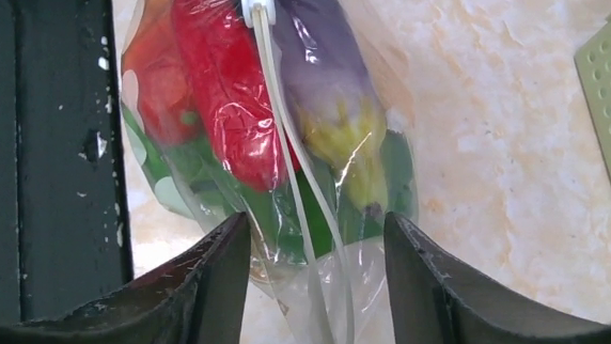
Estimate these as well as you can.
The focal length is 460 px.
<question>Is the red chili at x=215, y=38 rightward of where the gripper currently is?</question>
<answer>nope</answer>
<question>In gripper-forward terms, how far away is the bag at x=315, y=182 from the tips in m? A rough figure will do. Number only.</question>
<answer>0.01</answer>
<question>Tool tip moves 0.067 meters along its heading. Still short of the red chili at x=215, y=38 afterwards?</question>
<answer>nope</answer>
